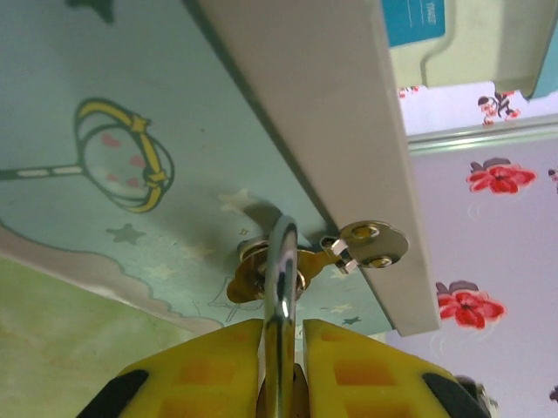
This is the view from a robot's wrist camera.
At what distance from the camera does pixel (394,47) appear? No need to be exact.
22 cm.
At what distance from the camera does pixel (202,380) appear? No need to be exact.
6 cm.
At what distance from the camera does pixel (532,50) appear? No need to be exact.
19 cm.
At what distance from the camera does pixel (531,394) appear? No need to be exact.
54 cm.
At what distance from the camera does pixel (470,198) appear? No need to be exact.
71 cm.
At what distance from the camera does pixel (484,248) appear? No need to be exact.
66 cm.
